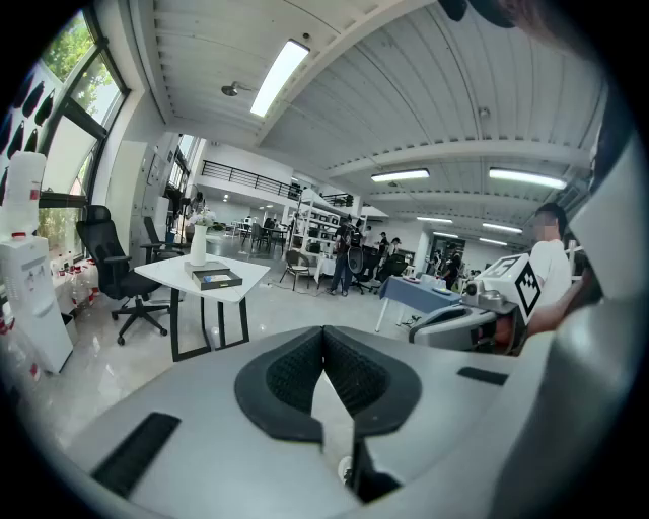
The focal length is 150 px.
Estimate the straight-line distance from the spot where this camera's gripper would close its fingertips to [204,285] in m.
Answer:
0.773

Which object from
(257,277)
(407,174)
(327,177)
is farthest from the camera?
(327,177)

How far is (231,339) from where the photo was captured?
48.24 inches

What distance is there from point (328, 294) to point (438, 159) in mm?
3300

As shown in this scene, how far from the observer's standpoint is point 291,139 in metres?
2.567

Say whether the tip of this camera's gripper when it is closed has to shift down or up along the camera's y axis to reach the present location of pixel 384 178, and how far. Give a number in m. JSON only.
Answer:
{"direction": "up", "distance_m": 1.599}

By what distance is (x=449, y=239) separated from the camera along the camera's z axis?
4.590 m

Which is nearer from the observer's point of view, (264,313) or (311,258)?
(264,313)

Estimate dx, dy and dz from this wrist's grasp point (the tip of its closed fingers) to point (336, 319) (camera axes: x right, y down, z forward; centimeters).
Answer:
(18.7, 88.6, 198.2)

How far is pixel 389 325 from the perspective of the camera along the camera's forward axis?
84.39 inches

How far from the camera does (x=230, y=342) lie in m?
1.183

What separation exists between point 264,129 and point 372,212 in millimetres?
4221

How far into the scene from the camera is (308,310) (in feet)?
7.172

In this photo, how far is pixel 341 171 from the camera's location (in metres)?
3.447

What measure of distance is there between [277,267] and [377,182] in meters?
3.628

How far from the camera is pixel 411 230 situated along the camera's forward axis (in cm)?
496.5

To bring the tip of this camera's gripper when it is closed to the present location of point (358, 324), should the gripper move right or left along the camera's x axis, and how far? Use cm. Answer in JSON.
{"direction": "right", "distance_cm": 51.0}

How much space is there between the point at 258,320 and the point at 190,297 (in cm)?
100.0

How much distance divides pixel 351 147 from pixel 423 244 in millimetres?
4127

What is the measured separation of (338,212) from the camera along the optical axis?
3970 millimetres

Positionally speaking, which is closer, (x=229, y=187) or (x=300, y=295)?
(x=300, y=295)

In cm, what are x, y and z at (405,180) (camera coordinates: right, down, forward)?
(207.2, -186.0, 334.6)

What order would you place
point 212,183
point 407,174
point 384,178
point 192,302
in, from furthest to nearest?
point 212,183, point 384,178, point 407,174, point 192,302

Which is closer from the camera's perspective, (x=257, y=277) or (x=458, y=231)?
(x=257, y=277)

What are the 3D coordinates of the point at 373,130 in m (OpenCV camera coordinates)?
(0.801, -1.960, 1.937)

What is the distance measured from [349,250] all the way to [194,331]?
8.388 ft

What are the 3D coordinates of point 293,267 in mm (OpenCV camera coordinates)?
(-593, 252, 3066)
